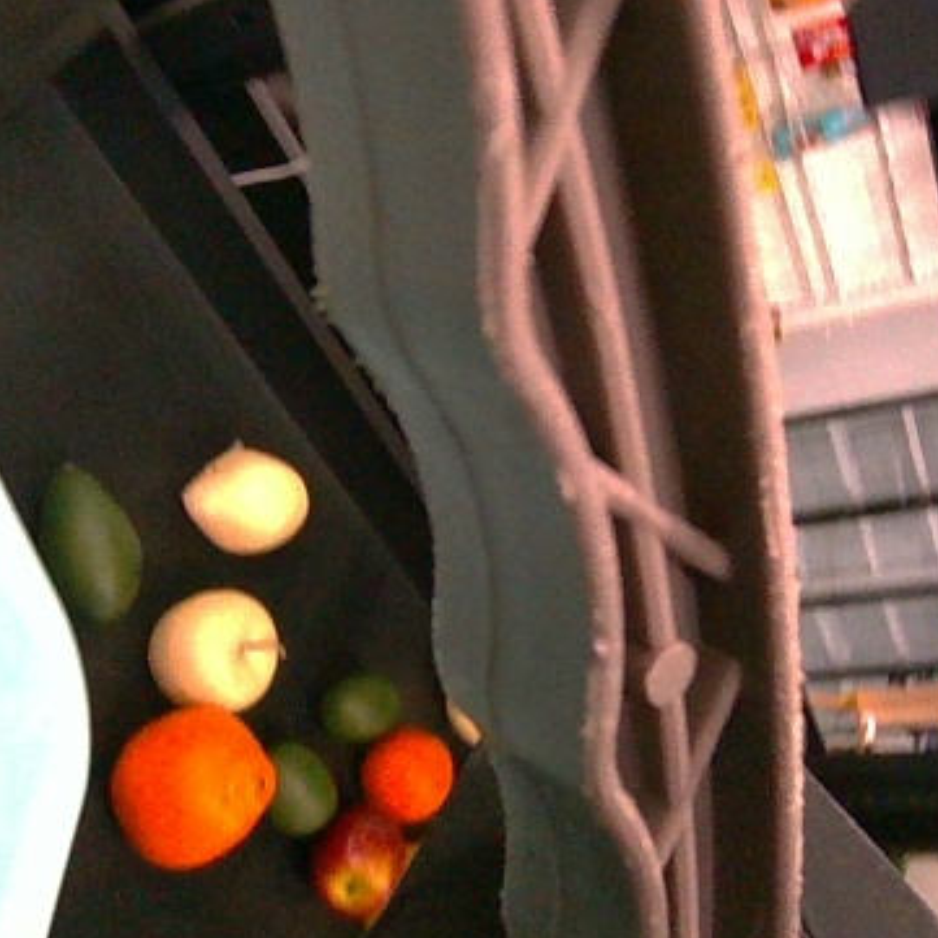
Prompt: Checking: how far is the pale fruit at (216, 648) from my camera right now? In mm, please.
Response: approx. 687 mm

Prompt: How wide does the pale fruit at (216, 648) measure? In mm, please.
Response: approx. 84 mm

